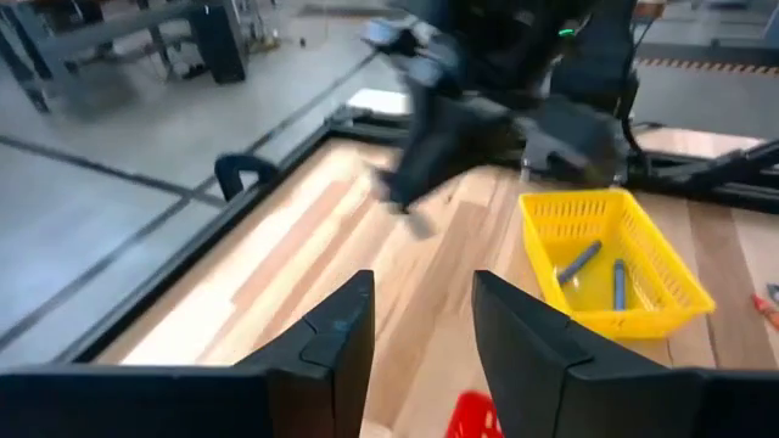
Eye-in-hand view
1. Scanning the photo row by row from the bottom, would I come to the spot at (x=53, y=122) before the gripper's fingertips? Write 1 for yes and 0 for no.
0
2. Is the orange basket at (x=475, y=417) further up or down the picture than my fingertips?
down
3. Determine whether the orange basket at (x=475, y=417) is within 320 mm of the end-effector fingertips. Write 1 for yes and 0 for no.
1
